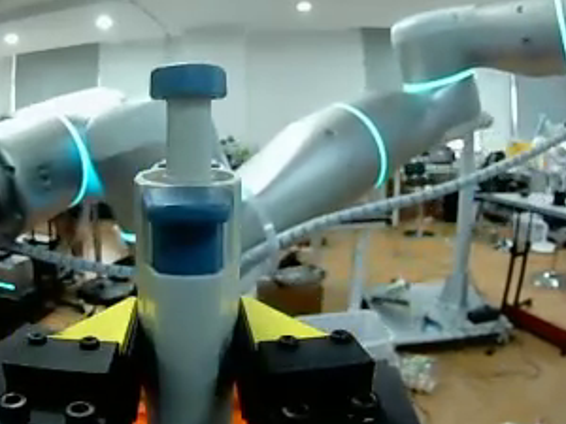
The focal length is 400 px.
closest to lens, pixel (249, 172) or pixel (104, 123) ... pixel (104, 123)
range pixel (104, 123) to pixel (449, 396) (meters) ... 1.8
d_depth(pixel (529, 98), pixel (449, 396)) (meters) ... 3.4
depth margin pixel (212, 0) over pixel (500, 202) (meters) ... 1.5
